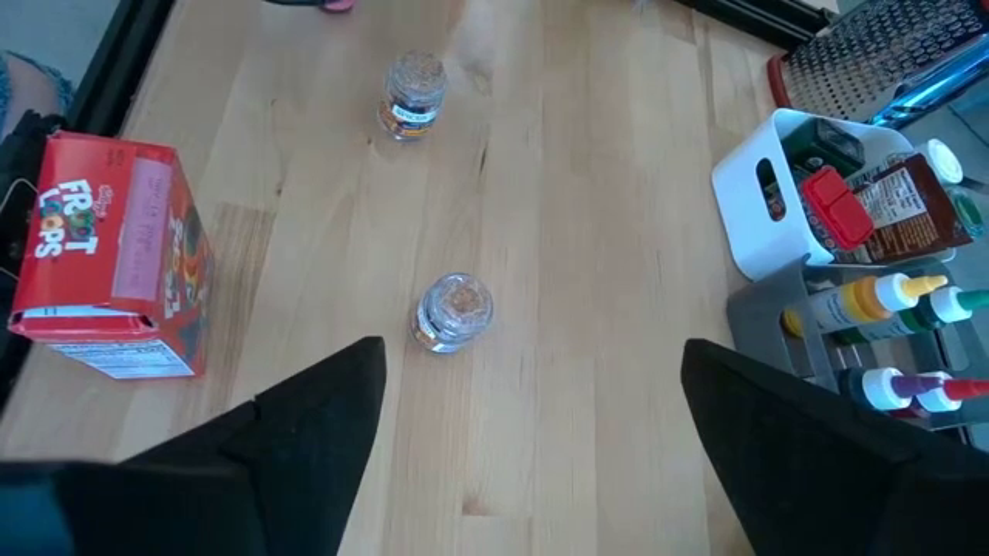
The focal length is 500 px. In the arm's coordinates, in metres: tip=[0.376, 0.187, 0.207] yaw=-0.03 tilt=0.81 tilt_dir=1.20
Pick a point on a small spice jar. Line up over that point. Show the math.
Small spice jar: at (455, 309)
Going straight down, the gripper lands at: (387, 437)
Offset right in the picture: about 0.024 m
Offset up in the picture: about 0.067 m
Picture right, in the arm's axes = (cos(yaw), sin(yaw)) = (cos(-0.03), sin(-0.03)) = (1.000, -0.030)
Picture up, in the arm's axes = (-sin(yaw), cos(yaw)) = (0.030, 1.000)
Move = offset right * picture right + offset up * picture up = 0.024 * (1.000, -0.030) + 0.067 * (0.030, 1.000) = (0.026, 0.066) m
Target = tip + move = (0.376, 0.187) + (0.026, 0.066) = (0.402, 0.253) m
Distance to move = sqrt(0.026^2 + 0.066^2) = 0.071 m
Already lined up (within 0.02 m)? 0.071 >= 0.02, so no
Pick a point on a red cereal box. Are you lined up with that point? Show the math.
Red cereal box: at (118, 257)
Going straight down, the gripper lands at: (387, 437)
Offset right in the picture: about -0.115 m
Offset up in the picture: about 0.047 m
Picture right, in the arm's axes = (cos(yaw), sin(yaw)) = (cos(-0.03), sin(-0.03)) = (1.000, -0.030)
Picture up, in the arm's axes = (-sin(yaw), cos(yaw)) = (0.030, 1.000)
Move = offset right * picture right + offset up * picture up = -0.115 * (1.000, -0.030) + 0.047 * (0.030, 1.000) = (-0.114, 0.050) m
Target = tip + move = (0.376, 0.187) + (-0.114, 0.050) = (0.262, 0.237) m
Distance to move = sqrt((-0.114)^2 + 0.050^2) = 0.124 m
Lined up (within 0.02 m)? 0.124 >= 0.02, so no
